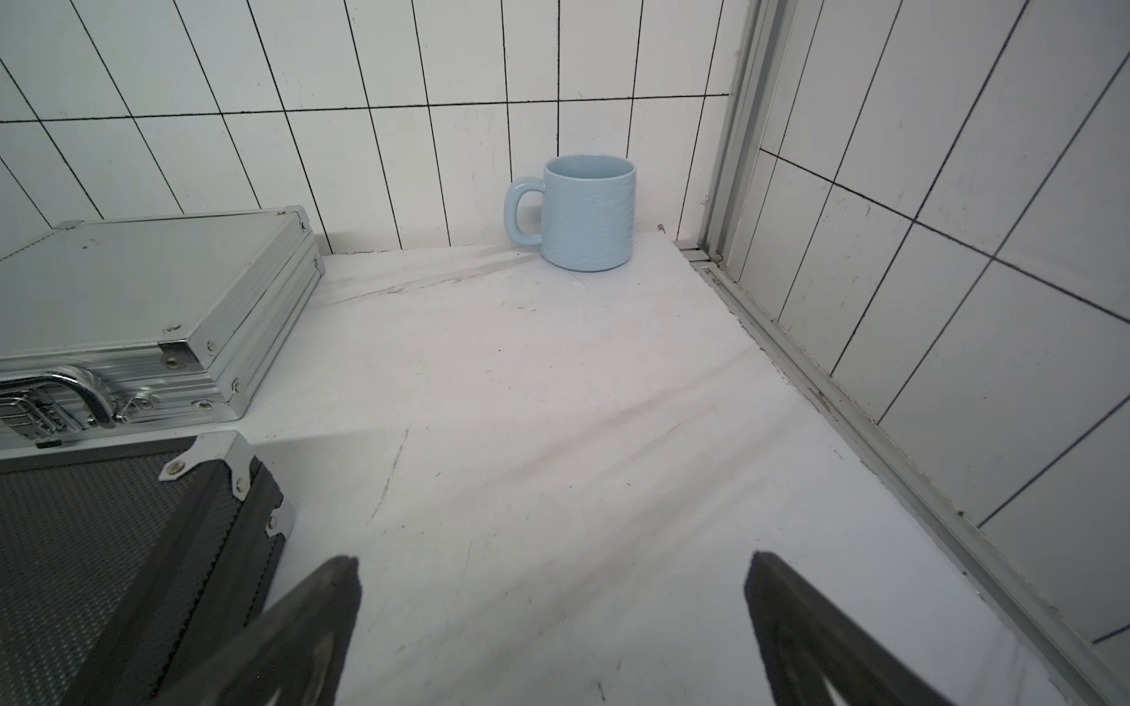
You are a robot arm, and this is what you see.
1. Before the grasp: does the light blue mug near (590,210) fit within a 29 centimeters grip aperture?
yes
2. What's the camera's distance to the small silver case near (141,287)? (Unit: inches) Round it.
11 inches
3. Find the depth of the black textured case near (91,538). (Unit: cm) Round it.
14 centimeters
